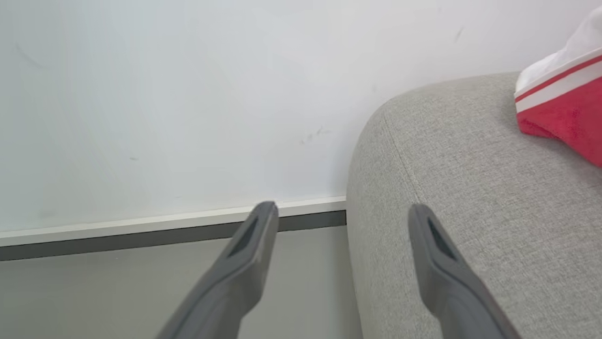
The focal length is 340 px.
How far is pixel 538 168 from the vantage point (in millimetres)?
198

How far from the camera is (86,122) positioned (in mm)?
537

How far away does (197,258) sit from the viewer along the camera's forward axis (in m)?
0.639

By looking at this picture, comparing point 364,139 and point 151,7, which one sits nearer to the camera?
point 364,139

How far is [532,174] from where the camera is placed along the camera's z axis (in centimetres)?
19.5

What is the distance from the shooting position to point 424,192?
0.232 metres

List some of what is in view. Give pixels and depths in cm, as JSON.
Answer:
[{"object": "plain white wall", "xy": [117, 57], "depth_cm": 48.3}, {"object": "skirting board", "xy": [117, 237], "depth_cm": 66.9}, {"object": "seat", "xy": [525, 261], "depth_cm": 15.6}]

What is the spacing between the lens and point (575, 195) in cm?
17.1

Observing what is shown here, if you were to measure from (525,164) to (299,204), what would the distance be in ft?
1.479

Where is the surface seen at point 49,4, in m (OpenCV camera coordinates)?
(-0.306, -0.201, 0.448)

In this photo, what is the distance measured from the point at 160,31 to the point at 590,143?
483 mm

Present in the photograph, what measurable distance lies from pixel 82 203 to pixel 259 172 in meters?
0.316

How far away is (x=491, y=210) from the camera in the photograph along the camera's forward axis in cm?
18.8

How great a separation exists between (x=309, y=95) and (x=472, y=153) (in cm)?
31.6

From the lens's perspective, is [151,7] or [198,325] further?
[151,7]

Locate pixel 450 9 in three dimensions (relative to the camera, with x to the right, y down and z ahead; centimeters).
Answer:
(20.2, -21.8, 43.7)

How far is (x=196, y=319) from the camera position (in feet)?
0.226

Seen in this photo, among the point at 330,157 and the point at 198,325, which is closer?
the point at 198,325
